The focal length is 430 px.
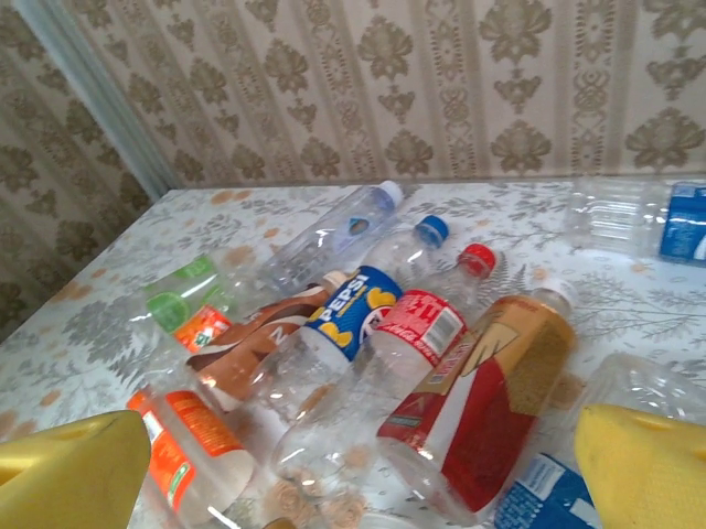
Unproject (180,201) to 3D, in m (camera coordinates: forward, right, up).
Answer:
(0.733, -0.300, 0.108)

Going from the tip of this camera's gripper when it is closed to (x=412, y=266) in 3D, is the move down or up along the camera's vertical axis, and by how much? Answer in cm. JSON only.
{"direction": "up", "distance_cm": 3.4}

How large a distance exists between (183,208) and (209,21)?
0.286 m

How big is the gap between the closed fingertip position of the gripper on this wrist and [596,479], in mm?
49

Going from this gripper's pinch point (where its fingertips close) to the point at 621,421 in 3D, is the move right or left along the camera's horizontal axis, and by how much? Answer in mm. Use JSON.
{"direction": "right", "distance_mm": 49}

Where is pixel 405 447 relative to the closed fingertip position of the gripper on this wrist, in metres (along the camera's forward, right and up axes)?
(0.142, 0.026, -0.065)

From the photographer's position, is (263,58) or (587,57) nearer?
(587,57)

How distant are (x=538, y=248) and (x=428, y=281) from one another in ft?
0.465

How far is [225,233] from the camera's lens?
0.606m

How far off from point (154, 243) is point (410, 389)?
0.489m

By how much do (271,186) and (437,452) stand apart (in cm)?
58.1

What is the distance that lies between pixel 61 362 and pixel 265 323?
0.304 m

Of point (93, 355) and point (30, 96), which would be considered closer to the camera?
point (93, 355)

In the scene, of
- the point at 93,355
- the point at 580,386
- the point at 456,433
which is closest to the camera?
the point at 456,433

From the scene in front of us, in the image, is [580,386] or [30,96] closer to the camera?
[580,386]

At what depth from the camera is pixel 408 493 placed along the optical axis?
28.3cm

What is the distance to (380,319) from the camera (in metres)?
0.347

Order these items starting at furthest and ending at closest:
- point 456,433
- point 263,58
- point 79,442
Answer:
point 263,58 → point 456,433 → point 79,442

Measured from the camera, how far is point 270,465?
0.326 metres

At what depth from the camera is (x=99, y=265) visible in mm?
646

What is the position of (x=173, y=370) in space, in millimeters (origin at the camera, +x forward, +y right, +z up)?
(367, -156, -92)

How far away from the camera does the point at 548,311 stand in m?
0.283

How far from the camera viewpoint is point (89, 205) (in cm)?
71.5

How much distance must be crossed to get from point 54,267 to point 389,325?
61.8cm

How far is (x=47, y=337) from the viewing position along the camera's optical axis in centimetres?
54.2

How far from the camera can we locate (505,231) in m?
0.443

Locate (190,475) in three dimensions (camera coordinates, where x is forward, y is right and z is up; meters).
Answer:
(0.274, -0.106, -0.136)
